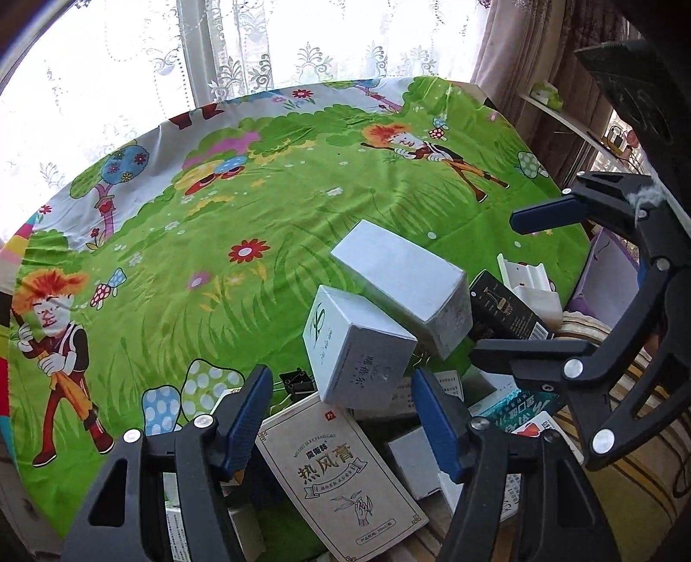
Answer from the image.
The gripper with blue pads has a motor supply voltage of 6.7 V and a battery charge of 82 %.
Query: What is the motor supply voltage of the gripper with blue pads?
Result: The motor supply voltage of the gripper is 6.7 V.
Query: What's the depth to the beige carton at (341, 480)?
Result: 10.9 centimetres
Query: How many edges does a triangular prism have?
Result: Nine edges
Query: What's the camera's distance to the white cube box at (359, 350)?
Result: 11.2 centimetres
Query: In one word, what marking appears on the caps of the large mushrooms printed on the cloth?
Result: Dots
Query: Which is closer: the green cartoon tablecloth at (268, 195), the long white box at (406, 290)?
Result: the long white box
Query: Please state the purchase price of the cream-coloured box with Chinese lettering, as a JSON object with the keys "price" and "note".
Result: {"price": null, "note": "The purchase price cannot be determined from the photo."}
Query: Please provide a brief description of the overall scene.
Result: Several small boxes are piled in front of a green cloth printed with cartoon figures, flowers and mushrooms. Black gripper fingers with blue pads are visible in the foreground. Behind the cloth is a bright window with sheer, patterned curtains.
